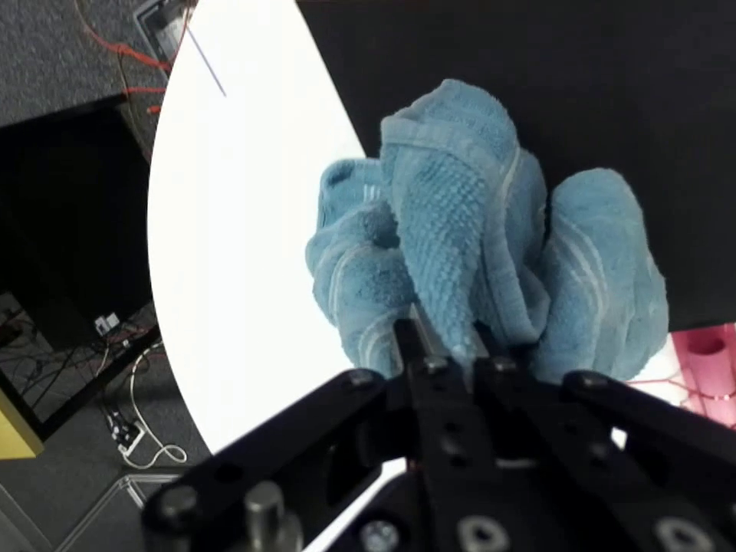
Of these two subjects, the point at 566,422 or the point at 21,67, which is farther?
the point at 21,67

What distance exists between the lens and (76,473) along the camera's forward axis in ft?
8.46

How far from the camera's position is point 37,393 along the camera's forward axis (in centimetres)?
206.1

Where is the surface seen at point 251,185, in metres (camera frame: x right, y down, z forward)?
(-0.117, -0.090, 0.518)

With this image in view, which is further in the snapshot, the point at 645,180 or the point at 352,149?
the point at 352,149

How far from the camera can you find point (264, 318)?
23.63 inches

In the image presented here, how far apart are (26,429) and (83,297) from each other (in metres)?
0.33

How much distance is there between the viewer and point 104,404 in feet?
7.16

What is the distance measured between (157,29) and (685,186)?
4.234ft

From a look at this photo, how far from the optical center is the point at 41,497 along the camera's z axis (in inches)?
113.35

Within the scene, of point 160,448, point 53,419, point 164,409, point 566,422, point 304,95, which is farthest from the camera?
point 160,448

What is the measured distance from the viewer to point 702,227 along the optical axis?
1.316ft

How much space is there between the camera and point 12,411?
0.97 meters

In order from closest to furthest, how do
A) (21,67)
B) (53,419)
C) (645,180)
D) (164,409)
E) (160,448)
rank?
(645,180), (53,419), (21,67), (164,409), (160,448)

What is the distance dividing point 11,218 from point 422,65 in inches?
42.20

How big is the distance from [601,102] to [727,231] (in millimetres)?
133

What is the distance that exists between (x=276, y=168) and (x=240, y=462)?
1.421 ft

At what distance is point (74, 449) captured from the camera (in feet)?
8.10

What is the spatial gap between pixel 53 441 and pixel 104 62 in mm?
1983

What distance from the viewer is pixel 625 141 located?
1.277 ft

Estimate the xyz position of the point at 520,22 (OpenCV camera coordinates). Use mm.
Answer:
(106, -177, 374)

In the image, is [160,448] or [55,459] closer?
[160,448]

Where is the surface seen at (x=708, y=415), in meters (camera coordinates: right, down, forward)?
(0.283, 0.116, 0.457)
